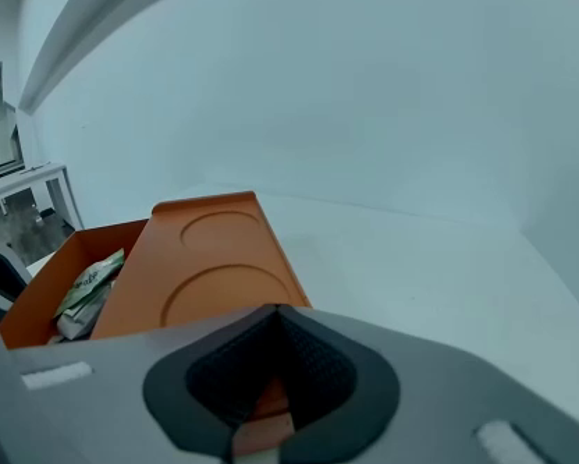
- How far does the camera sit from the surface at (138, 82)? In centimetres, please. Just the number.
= 50.3
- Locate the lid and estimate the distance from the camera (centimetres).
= (210, 275), 15.3 cm
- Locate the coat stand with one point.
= Not in the image.
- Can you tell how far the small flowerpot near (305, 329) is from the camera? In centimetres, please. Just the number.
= No small flowerpot in view.
